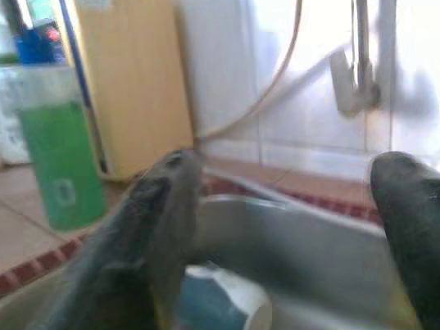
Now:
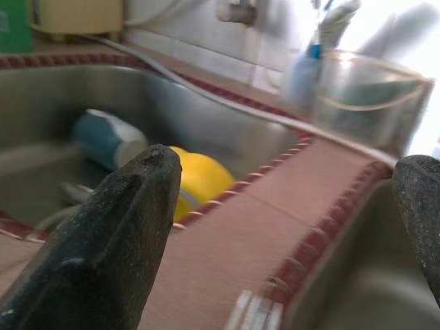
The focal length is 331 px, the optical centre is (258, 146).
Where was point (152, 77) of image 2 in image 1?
[254, 204]
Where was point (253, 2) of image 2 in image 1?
[375, 80]
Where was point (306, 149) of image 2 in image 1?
out of view
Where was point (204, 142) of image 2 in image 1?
[355, 287]
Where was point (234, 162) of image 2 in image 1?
hidden
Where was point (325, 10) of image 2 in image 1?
out of view
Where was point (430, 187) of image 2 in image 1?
on the gripper
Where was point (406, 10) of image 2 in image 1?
out of view
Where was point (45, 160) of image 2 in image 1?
out of view
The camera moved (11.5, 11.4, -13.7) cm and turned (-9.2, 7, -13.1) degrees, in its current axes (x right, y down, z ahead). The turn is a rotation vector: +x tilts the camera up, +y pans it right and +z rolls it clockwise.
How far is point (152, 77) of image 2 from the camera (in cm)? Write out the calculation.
In image 1: (254, 204)
Lens distortion: small
Without the rotation = (254, 204) rotated by (9.2, -7, 13.1) degrees = (207, 144)
Shift in y = 144 - 77 = 67 px
Pixels from centre = 144 - 146 = -2 px
Depth = (focal length · move down - pixels from centre · move ahead) / shift = (331 · 11.4 - (-2) · (-13.7)) / 67 = (3773.4 - 27.4) / 67 = 3746 / 67 = 55.9 cm
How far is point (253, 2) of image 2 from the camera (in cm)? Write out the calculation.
In image 1: (375, 80)
Lens distortion: small
Without the rotation = (375, 80) rotated by (9.2, -7, 13.1) degrees = (353, 51)
Shift in x = 353 - 253 = 100 px
Pixels from centre = 353 - 258 = 95 px
Depth = (focal length · move right - pixels from centre · move ahead) / shift = (331 · 11.5 - 95 · (-13.7)) / 100 = (3806.5 - (-1301.5)) / 100 = 5108 / 100 = 51.1 cm
